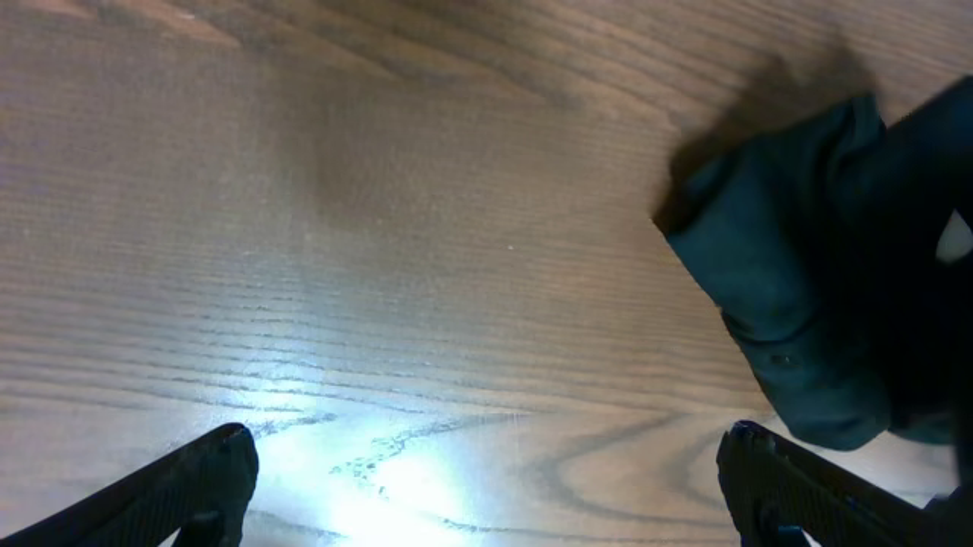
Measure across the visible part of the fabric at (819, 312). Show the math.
True size ≈ 20.8 cm
Edges: (819, 116), (819, 444)
Size in pixels = 444 - 116 = 328 px
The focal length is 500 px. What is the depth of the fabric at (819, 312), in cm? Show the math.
Depth = focal length · true size / size in pixels = 500 · 20.8 / 328 = 31.7 cm
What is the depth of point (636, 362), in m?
0.315
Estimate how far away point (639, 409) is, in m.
0.319
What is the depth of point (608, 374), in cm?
31.0
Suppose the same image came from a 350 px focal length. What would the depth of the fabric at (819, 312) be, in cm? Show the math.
Depth = focal length · true size / size in pixels = 350 · 20.8 / 328 = 22.2 cm
